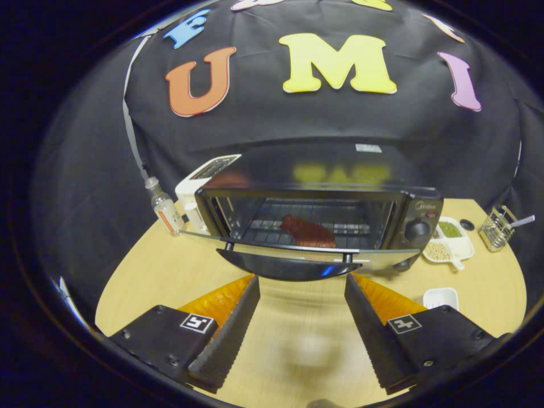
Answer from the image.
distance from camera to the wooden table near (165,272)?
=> The camera is 35.5 centimeters from the wooden table near (165,272).
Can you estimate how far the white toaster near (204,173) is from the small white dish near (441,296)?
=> Roughly 57.4 centimeters in a straight line.
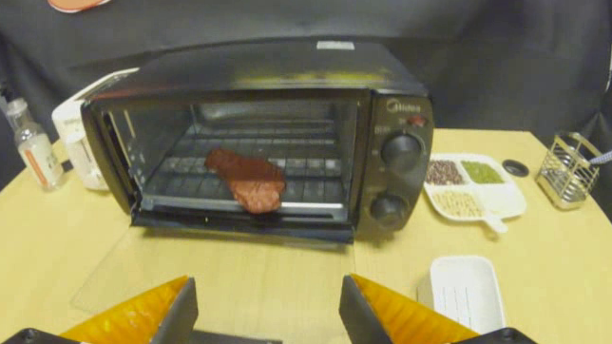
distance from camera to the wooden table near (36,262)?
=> The camera is 27.0 centimeters from the wooden table near (36,262).
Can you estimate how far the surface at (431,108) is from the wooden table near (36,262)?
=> Roughly 50.3 centimeters in a straight line.
